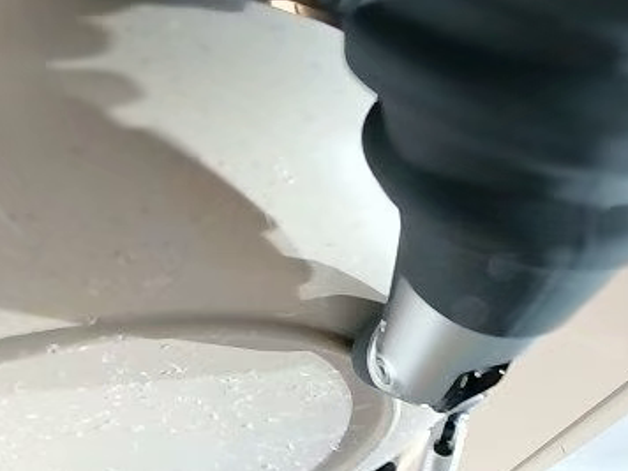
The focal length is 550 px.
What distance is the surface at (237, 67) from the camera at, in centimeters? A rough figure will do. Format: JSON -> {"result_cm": 10}
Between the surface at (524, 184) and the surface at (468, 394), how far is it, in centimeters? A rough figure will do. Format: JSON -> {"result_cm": 6}
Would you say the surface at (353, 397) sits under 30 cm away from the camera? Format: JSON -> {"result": true}
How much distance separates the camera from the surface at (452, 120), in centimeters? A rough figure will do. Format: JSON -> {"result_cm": 7}
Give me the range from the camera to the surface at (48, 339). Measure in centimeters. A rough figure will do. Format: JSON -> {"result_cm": 11}
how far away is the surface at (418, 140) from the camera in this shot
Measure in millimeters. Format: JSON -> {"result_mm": 70}
